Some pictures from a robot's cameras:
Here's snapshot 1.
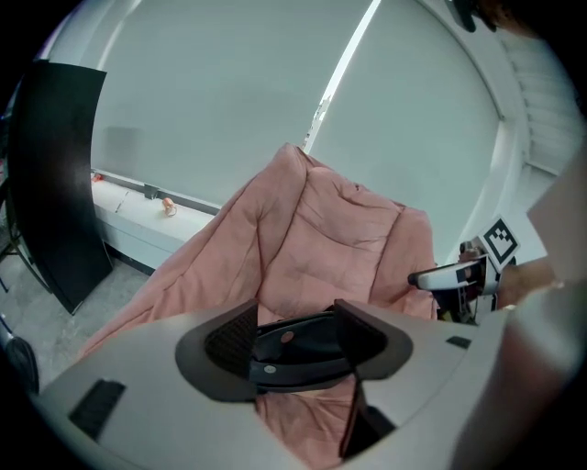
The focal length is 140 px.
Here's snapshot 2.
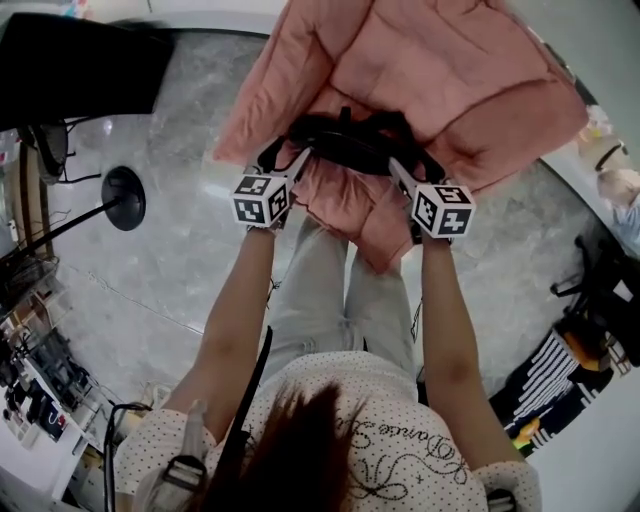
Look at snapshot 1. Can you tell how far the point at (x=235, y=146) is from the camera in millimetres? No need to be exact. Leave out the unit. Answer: 529
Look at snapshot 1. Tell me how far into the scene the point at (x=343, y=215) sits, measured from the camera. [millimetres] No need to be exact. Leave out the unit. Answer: 444
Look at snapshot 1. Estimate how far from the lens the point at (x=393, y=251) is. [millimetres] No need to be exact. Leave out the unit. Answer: 429
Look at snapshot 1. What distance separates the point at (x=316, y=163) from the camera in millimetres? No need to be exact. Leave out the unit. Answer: 482
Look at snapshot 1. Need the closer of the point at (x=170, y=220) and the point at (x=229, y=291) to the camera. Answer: point at (x=229, y=291)
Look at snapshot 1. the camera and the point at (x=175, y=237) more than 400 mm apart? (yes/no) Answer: yes
